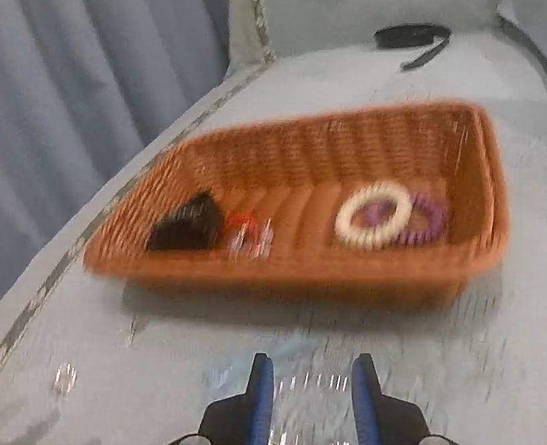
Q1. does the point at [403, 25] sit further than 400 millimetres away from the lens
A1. Yes.

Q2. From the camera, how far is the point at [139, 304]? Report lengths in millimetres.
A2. 325

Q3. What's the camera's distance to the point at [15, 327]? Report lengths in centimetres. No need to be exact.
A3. 37

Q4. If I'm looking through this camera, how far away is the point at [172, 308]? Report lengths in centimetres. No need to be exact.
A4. 31

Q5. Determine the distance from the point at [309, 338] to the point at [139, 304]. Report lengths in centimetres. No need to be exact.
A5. 16

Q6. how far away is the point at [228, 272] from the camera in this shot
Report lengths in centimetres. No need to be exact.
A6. 22

